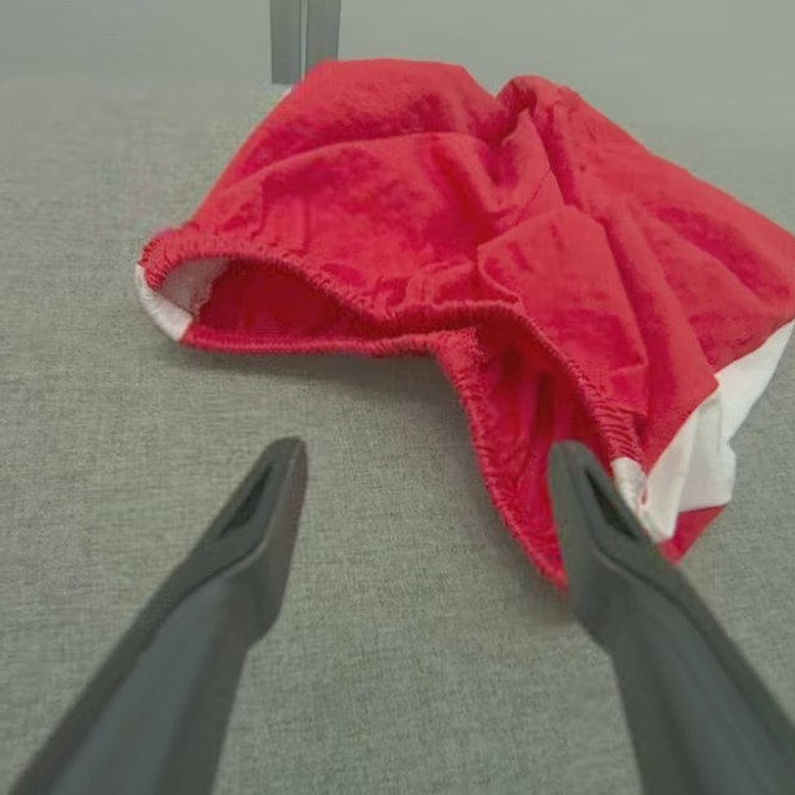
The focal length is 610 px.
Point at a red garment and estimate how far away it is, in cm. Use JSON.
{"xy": [445, 221], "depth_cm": 25.3}
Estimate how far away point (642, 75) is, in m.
0.79
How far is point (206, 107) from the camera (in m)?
0.34
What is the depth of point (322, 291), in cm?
20.6
